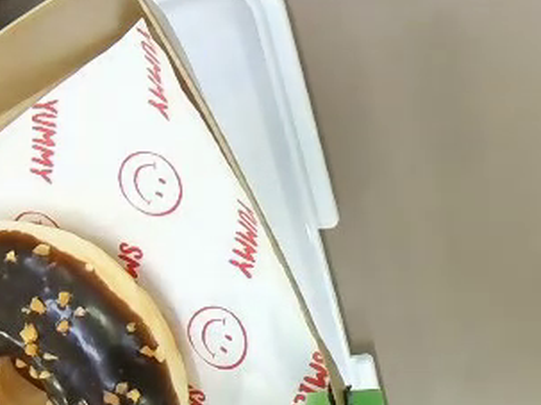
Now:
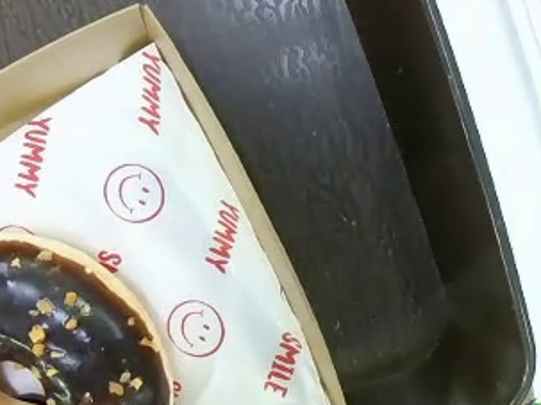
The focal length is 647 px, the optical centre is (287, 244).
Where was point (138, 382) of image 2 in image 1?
moved
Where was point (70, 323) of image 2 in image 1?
moved
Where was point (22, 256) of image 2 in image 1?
moved
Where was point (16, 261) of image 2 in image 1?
moved
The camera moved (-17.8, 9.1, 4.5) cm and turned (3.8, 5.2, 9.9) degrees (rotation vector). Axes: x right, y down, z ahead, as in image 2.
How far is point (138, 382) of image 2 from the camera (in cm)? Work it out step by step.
Match in image 1: it moved, so can't triangulate
Depth by eye ≈ 15.6 cm
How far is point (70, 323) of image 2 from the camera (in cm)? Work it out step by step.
Match in image 1: it moved, so can't triangulate
Depth by eye ≈ 15.1 cm
